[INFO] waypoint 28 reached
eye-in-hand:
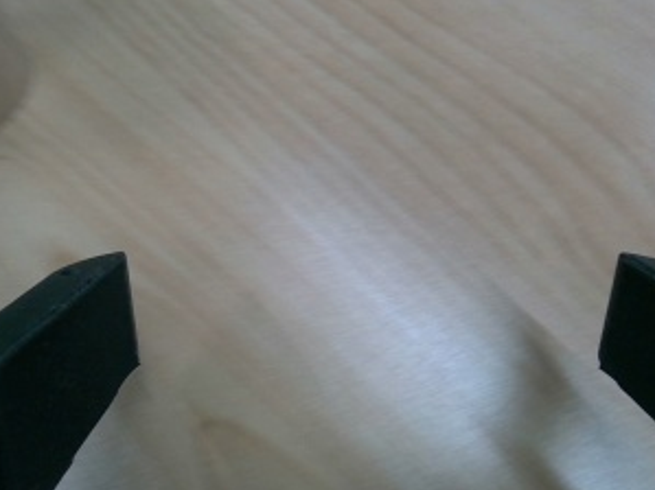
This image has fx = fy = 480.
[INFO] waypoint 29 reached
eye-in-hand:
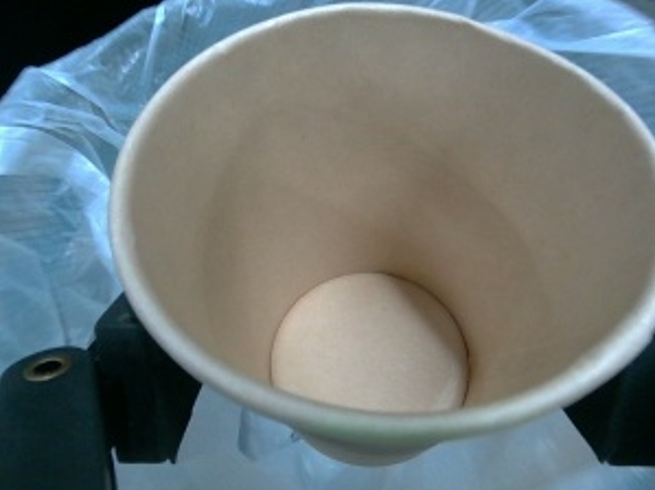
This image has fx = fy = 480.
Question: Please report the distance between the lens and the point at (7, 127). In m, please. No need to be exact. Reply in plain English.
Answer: Its depth is about 0.16 m.

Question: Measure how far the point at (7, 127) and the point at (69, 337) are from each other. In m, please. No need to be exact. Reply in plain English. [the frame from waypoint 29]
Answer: Straight line: 0.08 m.

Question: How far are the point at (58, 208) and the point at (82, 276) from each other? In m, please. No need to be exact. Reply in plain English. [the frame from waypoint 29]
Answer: It comes to 0.03 m.

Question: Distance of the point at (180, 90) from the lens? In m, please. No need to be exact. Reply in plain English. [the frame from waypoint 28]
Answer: Maybe 0.14 m.

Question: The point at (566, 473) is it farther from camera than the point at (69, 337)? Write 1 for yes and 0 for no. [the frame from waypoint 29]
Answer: 1

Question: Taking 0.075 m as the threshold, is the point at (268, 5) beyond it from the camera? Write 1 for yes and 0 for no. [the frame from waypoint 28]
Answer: 1

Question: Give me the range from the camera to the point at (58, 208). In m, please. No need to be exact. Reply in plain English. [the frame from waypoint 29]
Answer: Maybe 0.18 m.

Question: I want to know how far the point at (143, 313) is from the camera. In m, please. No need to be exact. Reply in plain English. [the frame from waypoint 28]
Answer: About 0.11 m from the camera.

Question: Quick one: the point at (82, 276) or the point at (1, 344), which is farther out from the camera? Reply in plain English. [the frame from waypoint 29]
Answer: The point at (82, 276) is the more distant one.

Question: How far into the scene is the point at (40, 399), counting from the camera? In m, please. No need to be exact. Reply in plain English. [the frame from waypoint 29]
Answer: Maybe 0.06 m.

